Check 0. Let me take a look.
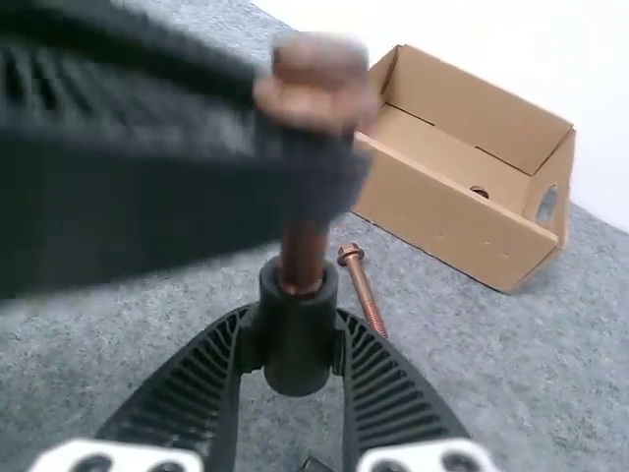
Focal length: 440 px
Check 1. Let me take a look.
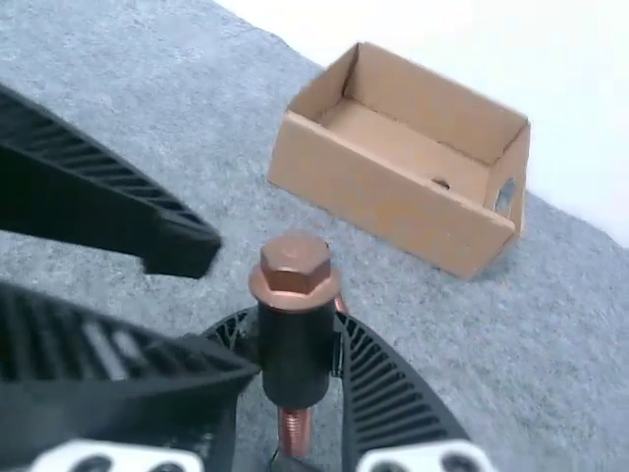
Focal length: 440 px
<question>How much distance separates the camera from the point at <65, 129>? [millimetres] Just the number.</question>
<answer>95</answer>
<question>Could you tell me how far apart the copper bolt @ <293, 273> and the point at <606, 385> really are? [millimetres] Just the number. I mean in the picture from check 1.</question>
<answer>337</answer>
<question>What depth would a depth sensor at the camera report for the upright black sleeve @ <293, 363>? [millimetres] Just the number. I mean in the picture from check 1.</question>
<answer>113</answer>
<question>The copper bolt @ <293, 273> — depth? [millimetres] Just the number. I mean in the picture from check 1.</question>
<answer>93</answer>
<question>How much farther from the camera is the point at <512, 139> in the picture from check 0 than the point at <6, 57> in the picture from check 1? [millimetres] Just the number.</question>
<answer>77</answer>
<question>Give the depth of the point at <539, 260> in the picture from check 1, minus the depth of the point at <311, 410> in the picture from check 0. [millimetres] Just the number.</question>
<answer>153</answer>
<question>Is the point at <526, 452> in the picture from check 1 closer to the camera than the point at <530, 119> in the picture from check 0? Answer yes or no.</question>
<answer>Yes.</answer>
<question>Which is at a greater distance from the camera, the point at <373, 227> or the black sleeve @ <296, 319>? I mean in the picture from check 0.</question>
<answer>point at <373, 227></answer>
